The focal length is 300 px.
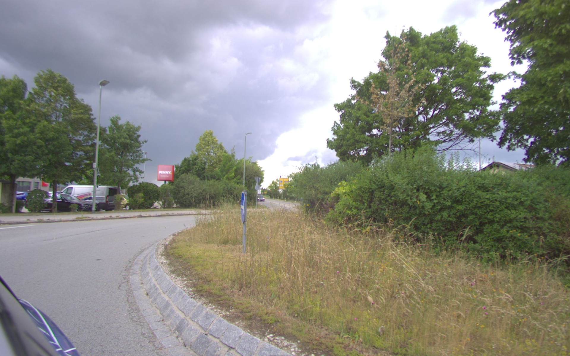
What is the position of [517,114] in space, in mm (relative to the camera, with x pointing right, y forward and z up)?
(8801, 11003, 2272)

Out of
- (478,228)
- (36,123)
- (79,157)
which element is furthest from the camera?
(79,157)

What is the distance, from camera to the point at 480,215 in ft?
16.5

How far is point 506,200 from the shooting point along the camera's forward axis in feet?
14.2

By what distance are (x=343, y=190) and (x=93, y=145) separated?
65.8ft

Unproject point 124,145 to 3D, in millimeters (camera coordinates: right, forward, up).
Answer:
(-12023, 22880, 2359)

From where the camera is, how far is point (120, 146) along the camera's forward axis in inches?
925

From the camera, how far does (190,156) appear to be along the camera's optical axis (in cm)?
3665

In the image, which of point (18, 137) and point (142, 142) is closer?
point (18, 137)

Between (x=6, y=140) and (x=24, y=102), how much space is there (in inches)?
126

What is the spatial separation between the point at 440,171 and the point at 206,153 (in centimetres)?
3342

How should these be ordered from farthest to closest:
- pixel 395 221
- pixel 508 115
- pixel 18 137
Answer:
pixel 18 137 → pixel 508 115 → pixel 395 221

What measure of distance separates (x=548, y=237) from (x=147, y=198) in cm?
2524

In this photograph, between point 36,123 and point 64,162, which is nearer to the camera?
point 36,123

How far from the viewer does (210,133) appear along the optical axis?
3693 cm

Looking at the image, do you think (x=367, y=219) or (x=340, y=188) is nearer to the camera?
(x=367, y=219)

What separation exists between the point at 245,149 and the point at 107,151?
14552 millimetres

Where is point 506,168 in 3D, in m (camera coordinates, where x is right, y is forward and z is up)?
(3.55, 4.67, 0.12)

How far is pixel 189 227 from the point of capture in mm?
13179

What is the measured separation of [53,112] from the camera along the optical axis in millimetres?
18130

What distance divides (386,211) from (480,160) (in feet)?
5.67

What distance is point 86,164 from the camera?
68.1 ft

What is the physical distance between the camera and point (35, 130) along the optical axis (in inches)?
653
